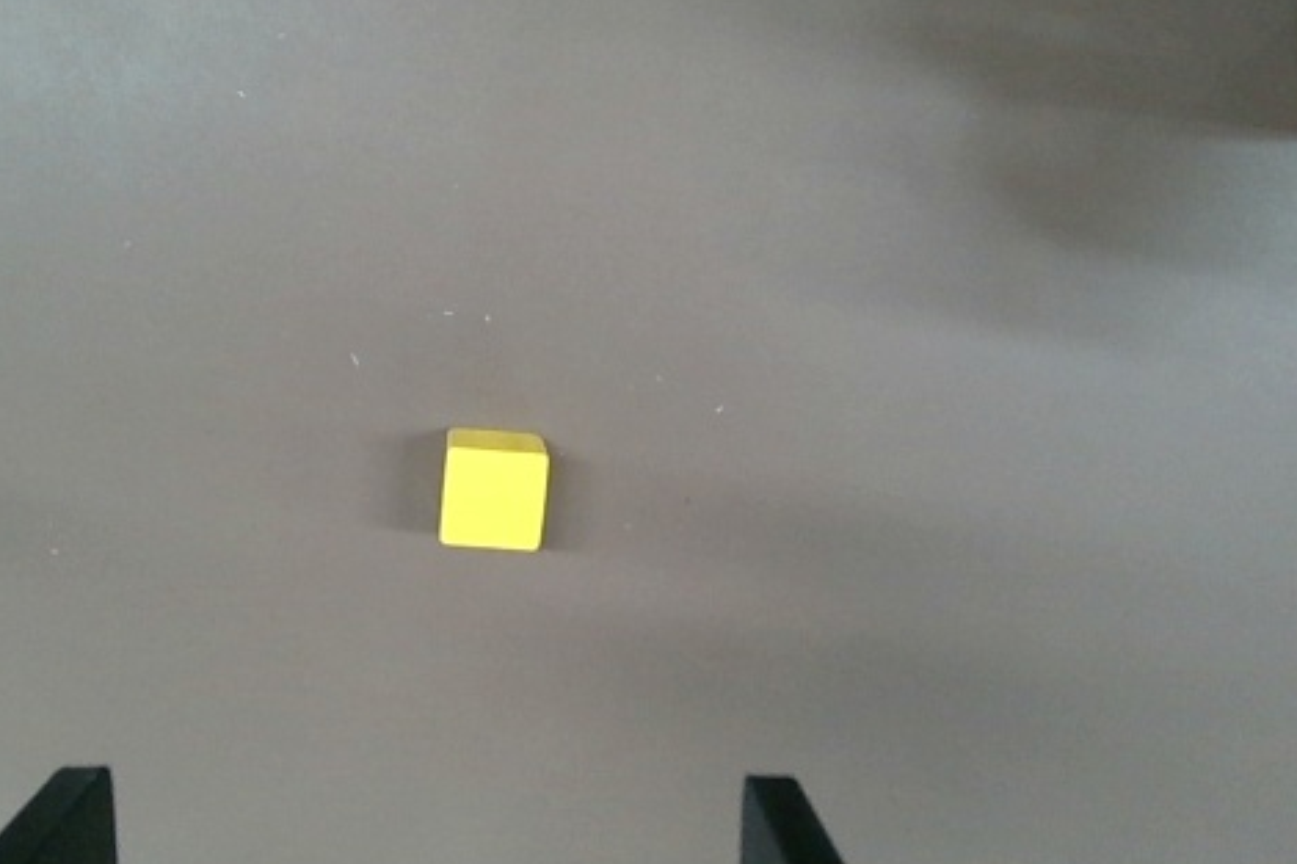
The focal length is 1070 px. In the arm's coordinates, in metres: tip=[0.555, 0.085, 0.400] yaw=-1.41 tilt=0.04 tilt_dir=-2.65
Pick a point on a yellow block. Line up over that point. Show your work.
Yellow block: pixel (498, 470)
Where the gripper would land: (470, 408)
Gap right in the image ≈ 0.013 m
Gap up in the image ≈ -0.023 m
Image right, in the arm's axes = (cos(yaw), sin(yaw)) = (cos(-1.41), sin(-1.41)) = (0.160, -0.987)
Image up, in the arm's axes = (-sin(yaw), cos(yaw)) = (0.987, 0.160)
Move = gap right * image right + gap up * image up = 0.013 * (0.160, -0.987) + (-0.023) * (0.987, 0.160) = (-0.021, -0.017) m
Target = tip + move = (0.555, 0.085) + (-0.021, -0.017) = (0.534, 0.068) m
Length of the move = sqrt((-0.021)^2 + (-0.017)^2) = 0.027 m
Lined up before moving (within 0.02 m)? 0.027 >= 0.02, so no
